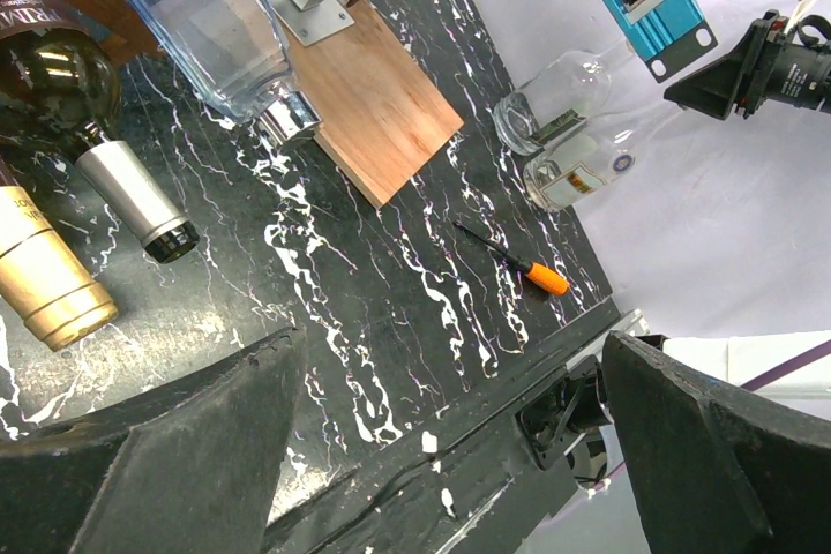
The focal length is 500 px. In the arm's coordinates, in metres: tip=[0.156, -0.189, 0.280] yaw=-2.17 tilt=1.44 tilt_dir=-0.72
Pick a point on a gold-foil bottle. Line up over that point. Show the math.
Gold-foil bottle: at (32, 270)
Spot straight below the gripper: (175, 457)
Gap right in the picture ≈ -0.103 m
Gap up in the picture ≈ 0.039 m
Picture right, in the arm's axes = (cos(yaw), sin(yaw)) = (cos(-2.17), sin(-2.17)) = (-0.564, -0.826)
Picture up, in the arm's axes = (-sin(yaw), cos(yaw)) = (0.826, -0.564)
Move = gap right · picture right + gap up · picture up = -0.103 · (-0.564, -0.826) + 0.039 · (0.826, -0.564) = (0.090, 0.063) m
Target = tip + move = (0.156, -0.189) + (0.090, 0.063) = (0.246, -0.126) m
Distance to move = √(0.090² + 0.063²) = 0.110 m
Lined up to begin with (within 0.02 m)? 0.110 ≥ 0.02, so no
